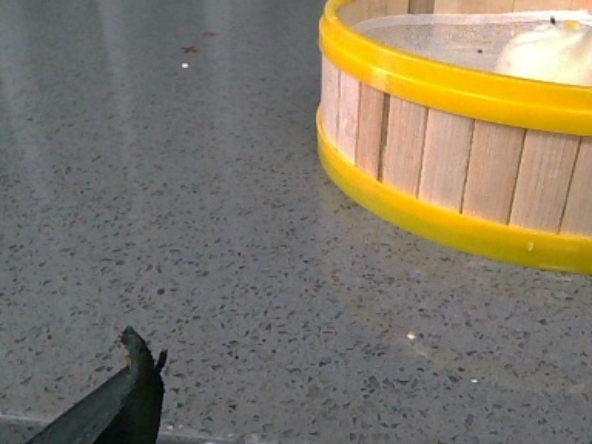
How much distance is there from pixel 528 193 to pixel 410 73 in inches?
2.28

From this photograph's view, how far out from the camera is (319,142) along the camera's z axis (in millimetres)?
292

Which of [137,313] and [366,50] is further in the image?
[366,50]

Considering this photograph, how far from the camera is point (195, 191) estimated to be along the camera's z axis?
27.2 cm

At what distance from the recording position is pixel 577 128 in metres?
0.188

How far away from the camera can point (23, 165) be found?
29.5cm

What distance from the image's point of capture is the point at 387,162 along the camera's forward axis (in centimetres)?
23.7

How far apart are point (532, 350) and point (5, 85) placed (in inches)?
13.76

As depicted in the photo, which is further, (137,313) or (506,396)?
(137,313)

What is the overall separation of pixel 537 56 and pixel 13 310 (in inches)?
9.03

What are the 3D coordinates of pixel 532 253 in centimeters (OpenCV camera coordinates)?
(8.5, 1.1, 21.4)

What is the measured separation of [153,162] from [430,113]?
0.463 feet

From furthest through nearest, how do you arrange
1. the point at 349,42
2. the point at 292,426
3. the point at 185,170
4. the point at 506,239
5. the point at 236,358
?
the point at 185,170 → the point at 349,42 → the point at 506,239 → the point at 236,358 → the point at 292,426

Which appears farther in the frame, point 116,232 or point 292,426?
point 116,232

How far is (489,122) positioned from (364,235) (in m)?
0.066

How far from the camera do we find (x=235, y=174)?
0.935 ft

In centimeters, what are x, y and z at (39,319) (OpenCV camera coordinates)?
(-8.0, 3.1, 19.9)

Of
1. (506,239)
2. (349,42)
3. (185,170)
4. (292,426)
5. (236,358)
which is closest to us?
(292,426)

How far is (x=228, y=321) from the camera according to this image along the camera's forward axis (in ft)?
0.643

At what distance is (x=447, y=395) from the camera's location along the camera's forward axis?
166 millimetres

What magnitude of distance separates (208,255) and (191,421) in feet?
0.254

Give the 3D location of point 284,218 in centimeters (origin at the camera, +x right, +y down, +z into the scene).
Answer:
(-0.4, -0.1, 25.1)

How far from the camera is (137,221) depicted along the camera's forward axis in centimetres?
25.0
